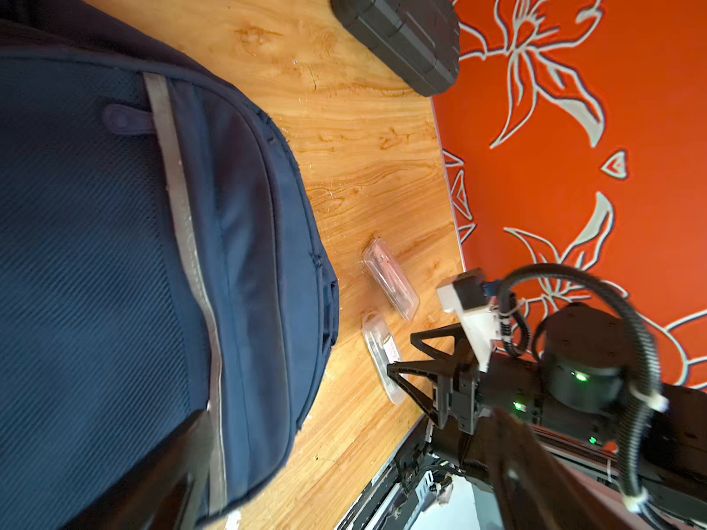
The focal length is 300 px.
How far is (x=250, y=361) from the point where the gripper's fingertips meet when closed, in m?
0.130

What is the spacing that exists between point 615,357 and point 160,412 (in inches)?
12.37

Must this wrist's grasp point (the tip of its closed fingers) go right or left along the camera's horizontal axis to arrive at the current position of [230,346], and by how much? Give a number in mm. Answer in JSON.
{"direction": "left", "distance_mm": 79}

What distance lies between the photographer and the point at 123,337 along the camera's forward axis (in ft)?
0.547

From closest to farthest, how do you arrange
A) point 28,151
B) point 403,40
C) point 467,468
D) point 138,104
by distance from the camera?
point 28,151, point 138,104, point 403,40, point 467,468

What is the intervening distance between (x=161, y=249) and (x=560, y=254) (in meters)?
0.666

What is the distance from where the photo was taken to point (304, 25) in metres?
0.368

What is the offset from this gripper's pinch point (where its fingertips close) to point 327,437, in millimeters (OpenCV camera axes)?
(-30, 155, 285)

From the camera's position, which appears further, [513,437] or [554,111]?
[554,111]

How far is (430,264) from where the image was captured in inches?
21.94

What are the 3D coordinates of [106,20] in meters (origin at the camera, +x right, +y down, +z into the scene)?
(-0.164, -0.151, 0.187)

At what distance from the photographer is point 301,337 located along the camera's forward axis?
0.771 ft

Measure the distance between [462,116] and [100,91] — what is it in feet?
2.054

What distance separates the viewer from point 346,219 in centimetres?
41.2

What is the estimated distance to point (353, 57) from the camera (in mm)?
429

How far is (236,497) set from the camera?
19.4cm

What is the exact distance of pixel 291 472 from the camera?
13.54 inches

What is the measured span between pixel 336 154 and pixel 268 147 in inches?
8.11

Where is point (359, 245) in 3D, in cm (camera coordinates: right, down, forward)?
(0.9, -2.7, 42.9)

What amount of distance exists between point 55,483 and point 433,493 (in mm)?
557

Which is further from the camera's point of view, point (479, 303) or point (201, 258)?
point (479, 303)

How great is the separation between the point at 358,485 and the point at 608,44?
70.6cm

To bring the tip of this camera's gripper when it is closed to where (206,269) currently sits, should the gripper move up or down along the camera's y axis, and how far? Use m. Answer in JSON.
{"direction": "up", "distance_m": 0.046}

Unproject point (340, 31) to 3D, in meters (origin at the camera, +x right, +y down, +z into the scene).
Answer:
(-0.020, -0.311, 0.412)

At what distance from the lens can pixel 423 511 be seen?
51.7 centimetres

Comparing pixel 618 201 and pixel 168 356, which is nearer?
pixel 168 356

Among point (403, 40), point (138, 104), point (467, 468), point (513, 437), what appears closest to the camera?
point (513, 437)
